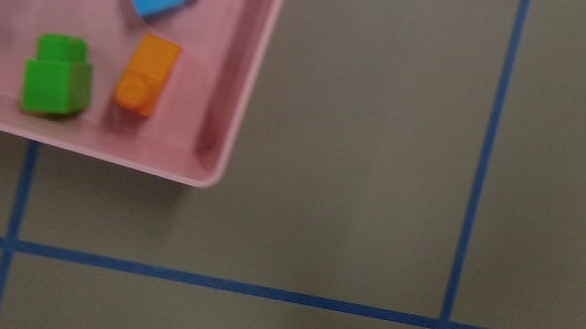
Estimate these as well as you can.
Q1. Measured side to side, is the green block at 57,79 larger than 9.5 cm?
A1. no

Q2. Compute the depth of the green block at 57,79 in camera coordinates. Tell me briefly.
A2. From where the picture was taken, the green block at 57,79 is about 38.9 cm away.

